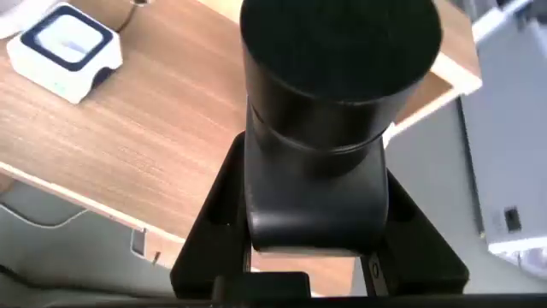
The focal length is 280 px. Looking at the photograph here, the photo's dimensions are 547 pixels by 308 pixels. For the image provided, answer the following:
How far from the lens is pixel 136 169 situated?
39.8 centimetres

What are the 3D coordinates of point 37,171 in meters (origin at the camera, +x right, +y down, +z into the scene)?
(-0.294, 0.026, 0.349)

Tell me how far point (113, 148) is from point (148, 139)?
0.160 feet

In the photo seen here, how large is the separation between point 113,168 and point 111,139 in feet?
0.152

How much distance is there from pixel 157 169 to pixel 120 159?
2.02 inches

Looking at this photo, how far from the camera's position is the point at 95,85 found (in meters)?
0.416

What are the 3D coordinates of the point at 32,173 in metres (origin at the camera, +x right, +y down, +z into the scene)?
(-0.296, 0.028, 0.346)

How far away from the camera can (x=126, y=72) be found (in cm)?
44.7

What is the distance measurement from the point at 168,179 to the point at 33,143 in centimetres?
17.2

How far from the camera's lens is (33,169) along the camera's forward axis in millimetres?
348

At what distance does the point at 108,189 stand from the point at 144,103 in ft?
0.474

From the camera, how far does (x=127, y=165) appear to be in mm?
396

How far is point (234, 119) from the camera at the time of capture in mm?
496

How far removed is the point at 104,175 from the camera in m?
0.379

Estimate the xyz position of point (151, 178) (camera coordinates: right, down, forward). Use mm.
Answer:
(-172, 39, 401)

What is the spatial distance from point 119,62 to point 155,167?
0.182 meters

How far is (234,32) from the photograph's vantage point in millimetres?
566

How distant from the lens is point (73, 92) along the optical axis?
391mm
